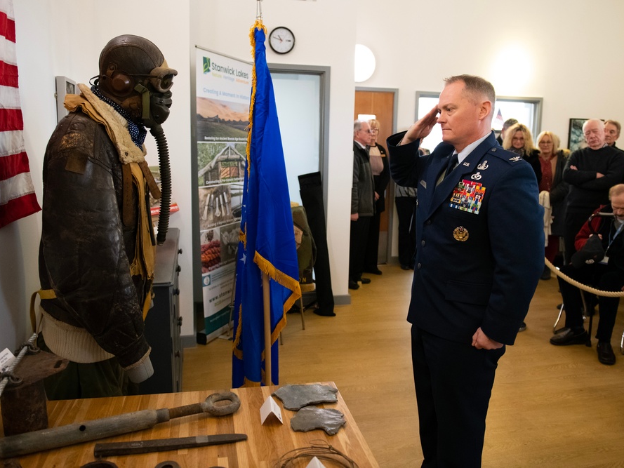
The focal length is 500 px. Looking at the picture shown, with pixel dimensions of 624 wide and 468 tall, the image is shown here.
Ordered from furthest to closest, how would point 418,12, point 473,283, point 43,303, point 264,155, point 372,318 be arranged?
point 418,12
point 372,318
point 264,155
point 473,283
point 43,303

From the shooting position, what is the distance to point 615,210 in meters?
3.83

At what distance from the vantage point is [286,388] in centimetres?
151

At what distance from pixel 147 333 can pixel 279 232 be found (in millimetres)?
785

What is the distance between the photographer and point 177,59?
357 cm

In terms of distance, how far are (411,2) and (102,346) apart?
615 centimetres

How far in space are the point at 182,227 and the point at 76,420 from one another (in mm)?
2506

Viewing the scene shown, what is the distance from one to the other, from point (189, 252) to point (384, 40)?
13.0 feet

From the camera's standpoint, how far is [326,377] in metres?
3.39

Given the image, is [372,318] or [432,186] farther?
[372,318]

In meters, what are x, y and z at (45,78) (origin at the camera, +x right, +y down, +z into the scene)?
(-1.15, -0.67, 2.14)

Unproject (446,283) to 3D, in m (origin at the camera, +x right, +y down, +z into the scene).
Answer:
(0.50, 0.18, 1.87)

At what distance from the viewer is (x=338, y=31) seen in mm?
4487

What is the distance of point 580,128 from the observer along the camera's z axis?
282 inches

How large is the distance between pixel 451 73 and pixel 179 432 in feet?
20.7

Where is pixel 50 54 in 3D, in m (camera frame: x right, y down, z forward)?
(-1.17, -0.80, 2.21)

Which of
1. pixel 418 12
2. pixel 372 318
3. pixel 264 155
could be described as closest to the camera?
pixel 264 155

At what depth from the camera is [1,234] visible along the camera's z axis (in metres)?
1.54

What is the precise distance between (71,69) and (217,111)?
53.5 inches

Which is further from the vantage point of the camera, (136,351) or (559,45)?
(559,45)

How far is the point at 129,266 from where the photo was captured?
136 centimetres

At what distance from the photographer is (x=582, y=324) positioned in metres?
4.15

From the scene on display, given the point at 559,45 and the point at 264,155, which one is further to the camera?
the point at 559,45
